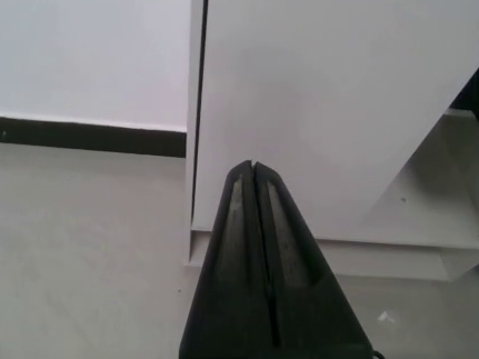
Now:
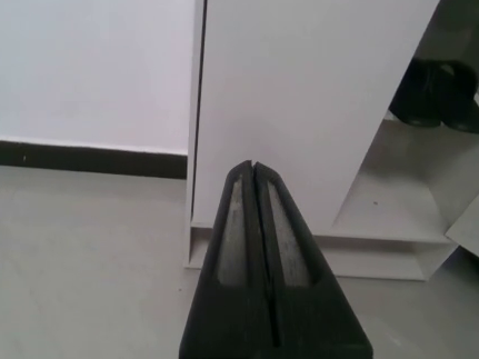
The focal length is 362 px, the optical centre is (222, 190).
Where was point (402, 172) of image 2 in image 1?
[437, 162]
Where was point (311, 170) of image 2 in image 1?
[337, 176]
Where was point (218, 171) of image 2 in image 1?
[223, 176]
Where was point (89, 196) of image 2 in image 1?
[78, 178]
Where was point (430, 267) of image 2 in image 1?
[458, 269]
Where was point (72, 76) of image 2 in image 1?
[50, 40]
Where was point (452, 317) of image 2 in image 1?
[477, 323]
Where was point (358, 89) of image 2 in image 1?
[411, 85]
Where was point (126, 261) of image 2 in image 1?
[119, 257]
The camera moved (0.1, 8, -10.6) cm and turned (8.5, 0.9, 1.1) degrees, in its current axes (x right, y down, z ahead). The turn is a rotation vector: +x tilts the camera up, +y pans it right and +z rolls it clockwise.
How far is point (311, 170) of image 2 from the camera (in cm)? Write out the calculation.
Match in image 1: (337, 176)
Lens distortion: small
With the camera's turn undone = (337, 176) rotated by (-8.5, -0.9, -1.1) degrees = (332, 228)
Shift in y = 228 - 170 = 58 px
Pixels from centre = 228 - 190 = 38 px
Depth = (focal length × move down - pixels from centre × move ahead) / shift = (362 × 8 - 38 × (-10.6)) / 58 = (2896 - (-402.8)) / 58 = 3298.8 / 58 = 56.9 cm
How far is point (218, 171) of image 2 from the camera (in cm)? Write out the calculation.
Match in image 1: (223, 176)
Lens distortion: small
With the camera's turn undone = (223, 176) rotated by (-8.5, -0.9, -1.1) degrees = (218, 230)
Shift in y = 230 - 171 = 59 px
Pixels from centre = 230 - 190 = 40 px
Depth = (focal length × move down - pixels from centre × move ahead) / shift = (362 × 8 - 40 × (-10.6)) / 59 = (2896 - (-424)) / 59 = 3320 / 59 = 56.3 cm
